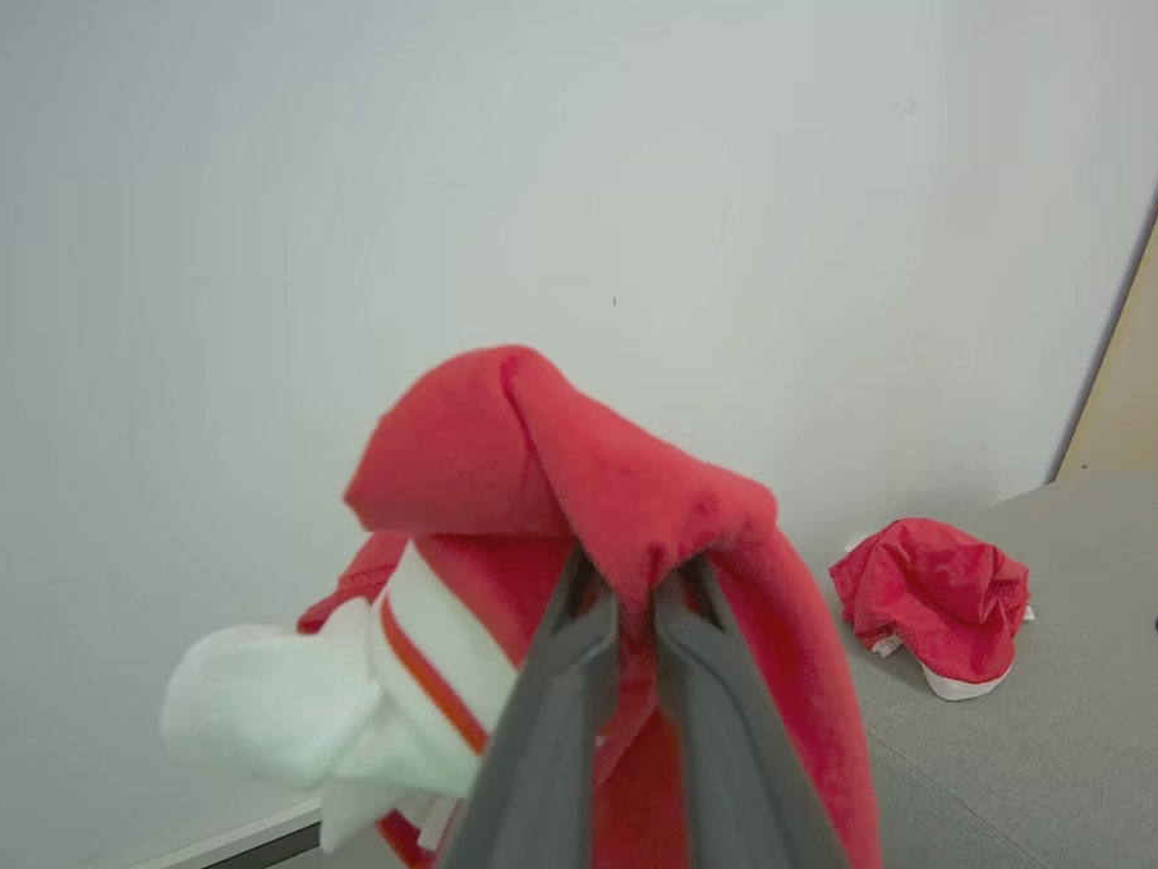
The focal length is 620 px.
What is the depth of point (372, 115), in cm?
46.2
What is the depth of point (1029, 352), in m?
1.257
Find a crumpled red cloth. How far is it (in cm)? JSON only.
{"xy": [933, 599], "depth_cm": 54.1}
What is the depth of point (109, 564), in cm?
47.3
